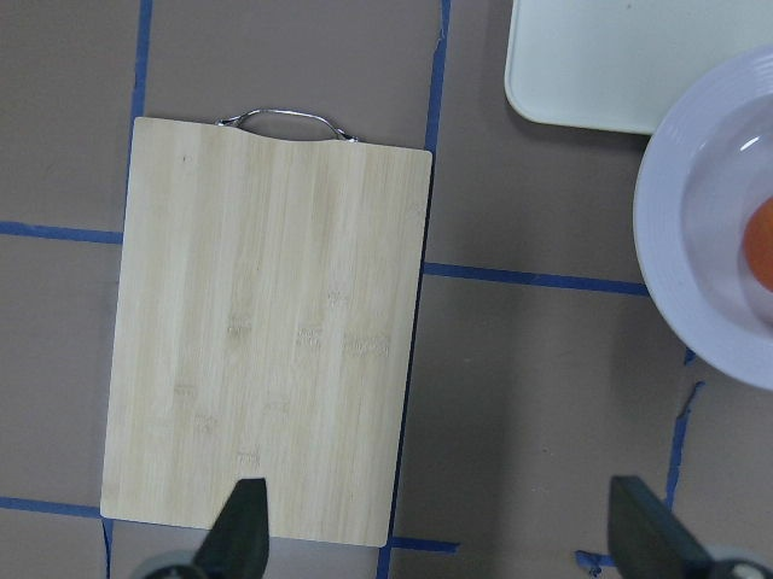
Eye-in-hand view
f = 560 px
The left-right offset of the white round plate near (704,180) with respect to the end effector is 21.2 cm right.
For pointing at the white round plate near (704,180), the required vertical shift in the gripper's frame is up.
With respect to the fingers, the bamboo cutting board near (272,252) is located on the left.
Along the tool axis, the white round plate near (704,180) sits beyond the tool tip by 25.8 cm.
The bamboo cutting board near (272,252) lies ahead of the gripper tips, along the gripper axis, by 30.3 cm.
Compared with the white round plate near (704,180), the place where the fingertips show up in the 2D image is lower.
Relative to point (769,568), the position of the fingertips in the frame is higher.
